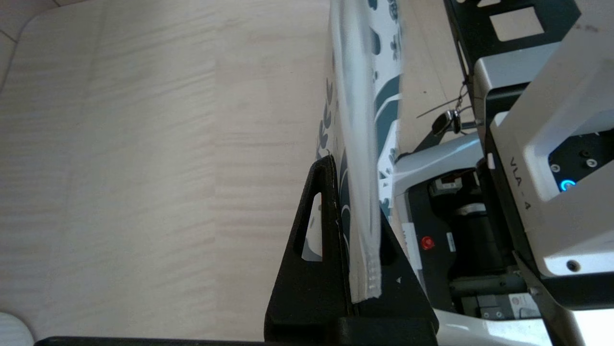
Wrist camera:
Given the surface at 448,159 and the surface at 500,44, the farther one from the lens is the surface at 448,159.
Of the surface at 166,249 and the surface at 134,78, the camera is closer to the surface at 166,249.
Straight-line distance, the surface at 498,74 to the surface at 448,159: 36.3 centimetres.
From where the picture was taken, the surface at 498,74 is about 40.4 centimetres away.
